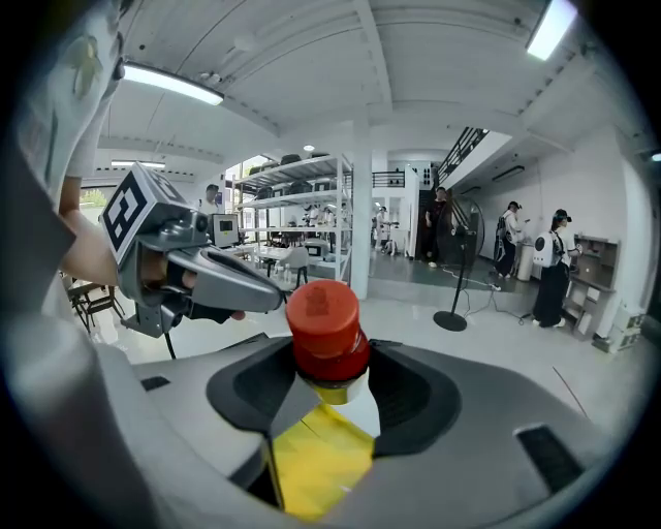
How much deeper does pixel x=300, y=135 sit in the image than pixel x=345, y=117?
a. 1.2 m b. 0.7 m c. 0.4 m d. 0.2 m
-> c.
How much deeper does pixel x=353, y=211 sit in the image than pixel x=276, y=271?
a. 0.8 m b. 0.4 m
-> b.
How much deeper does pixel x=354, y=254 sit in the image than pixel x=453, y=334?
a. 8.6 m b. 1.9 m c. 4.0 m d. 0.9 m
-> d.
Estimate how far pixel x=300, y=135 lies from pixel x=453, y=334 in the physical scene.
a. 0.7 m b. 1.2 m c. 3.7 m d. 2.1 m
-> c.
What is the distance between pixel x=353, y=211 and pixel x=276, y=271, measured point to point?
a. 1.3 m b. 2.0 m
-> a.
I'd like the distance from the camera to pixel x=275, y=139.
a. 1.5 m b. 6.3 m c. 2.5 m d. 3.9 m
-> c.
